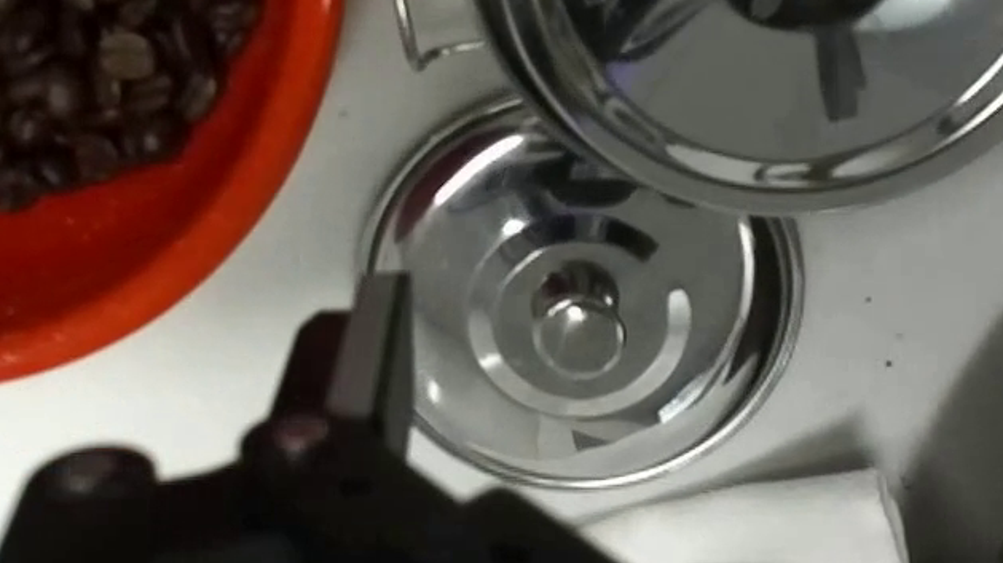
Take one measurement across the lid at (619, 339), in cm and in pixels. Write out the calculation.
Physical span ≈ 8.6 cm
Edges: (373, 228), (755, 401)
Span in the image = √((755 - 373)² + (401 - 228)²) = 419 px
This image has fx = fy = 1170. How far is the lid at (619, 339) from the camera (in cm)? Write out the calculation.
Depth = focal length · physical span / span in the image = 1170 · 8.6 / 419 = 24.0 cm
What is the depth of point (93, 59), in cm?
21.3
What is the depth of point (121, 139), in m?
0.218
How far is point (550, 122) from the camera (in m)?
0.193
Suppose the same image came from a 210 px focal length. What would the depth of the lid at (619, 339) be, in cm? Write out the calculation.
Depth = focal length · physical span / span in the image = 210 · 8.6 / 419 = 4.3 cm
